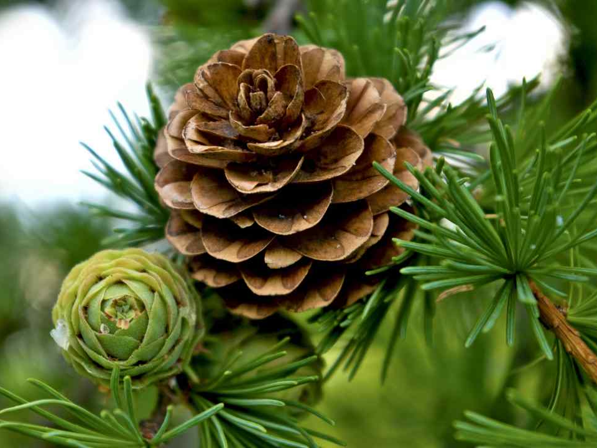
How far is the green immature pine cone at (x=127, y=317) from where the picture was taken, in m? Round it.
It's 0.10 m away.
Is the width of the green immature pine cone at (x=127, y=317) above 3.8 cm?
no
